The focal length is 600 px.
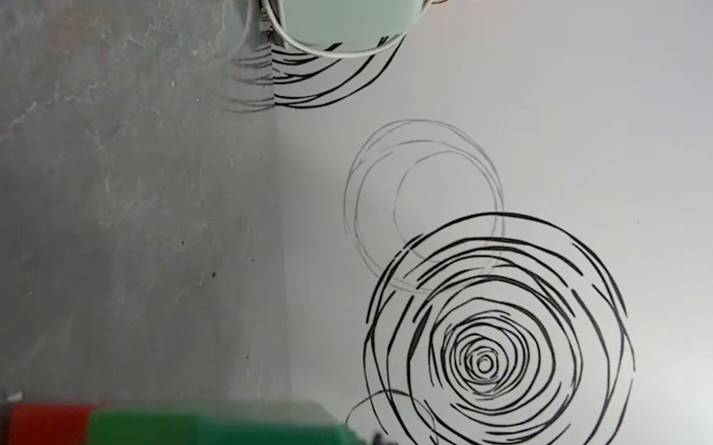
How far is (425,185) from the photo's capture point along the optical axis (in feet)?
2.534

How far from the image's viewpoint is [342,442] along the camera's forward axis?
0.262 ft

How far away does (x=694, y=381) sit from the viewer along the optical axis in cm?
82.2

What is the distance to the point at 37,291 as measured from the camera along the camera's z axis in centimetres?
11.9

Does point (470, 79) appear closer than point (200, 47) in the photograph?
No

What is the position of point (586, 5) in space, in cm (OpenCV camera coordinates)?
(26.0, -24.2, 75.4)

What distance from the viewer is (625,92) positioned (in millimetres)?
770

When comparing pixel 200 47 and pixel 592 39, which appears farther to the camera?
pixel 592 39

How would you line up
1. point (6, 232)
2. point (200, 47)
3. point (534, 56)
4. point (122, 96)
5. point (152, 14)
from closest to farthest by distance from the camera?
point (6, 232), point (122, 96), point (152, 14), point (200, 47), point (534, 56)

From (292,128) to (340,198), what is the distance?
10.2cm

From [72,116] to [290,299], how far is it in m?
0.660

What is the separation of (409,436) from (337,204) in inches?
11.06

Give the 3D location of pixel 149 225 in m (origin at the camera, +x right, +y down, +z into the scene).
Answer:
(-0.071, 0.001, 0.196)

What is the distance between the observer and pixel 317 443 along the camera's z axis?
79 mm

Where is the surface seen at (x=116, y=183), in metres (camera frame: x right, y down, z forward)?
(-0.070, -0.010, 0.165)

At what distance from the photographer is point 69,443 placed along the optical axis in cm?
10.3

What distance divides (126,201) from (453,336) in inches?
26.16

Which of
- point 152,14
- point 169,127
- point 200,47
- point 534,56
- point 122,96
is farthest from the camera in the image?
point 534,56

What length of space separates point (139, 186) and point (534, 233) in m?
0.658

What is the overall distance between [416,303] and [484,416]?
14.7cm

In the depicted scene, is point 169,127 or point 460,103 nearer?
point 169,127

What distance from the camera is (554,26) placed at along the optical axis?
0.755 metres

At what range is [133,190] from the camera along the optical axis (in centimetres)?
18.1
